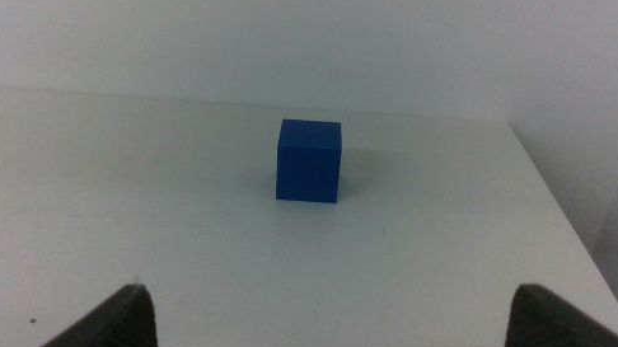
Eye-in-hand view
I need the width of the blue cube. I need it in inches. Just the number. 2.0
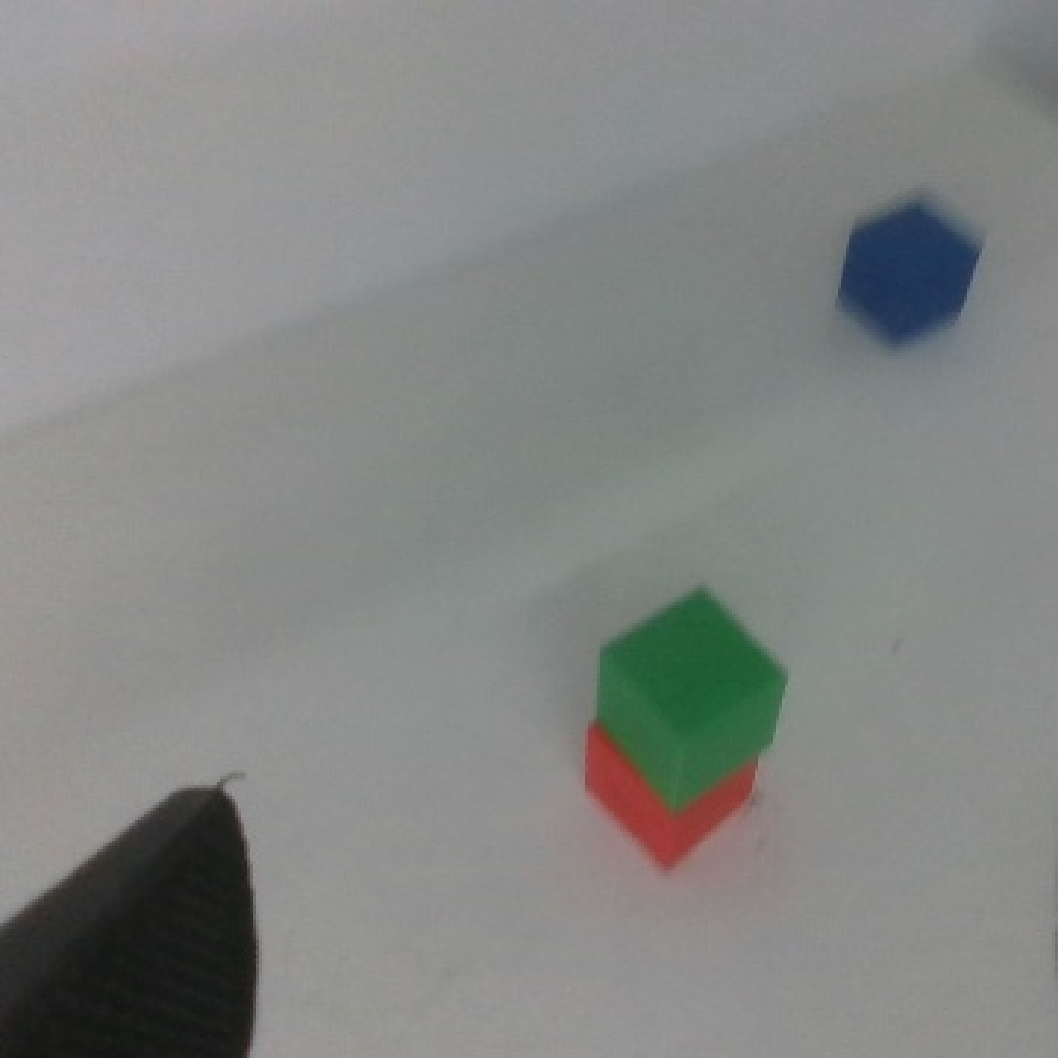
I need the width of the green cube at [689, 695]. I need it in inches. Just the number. 2.5
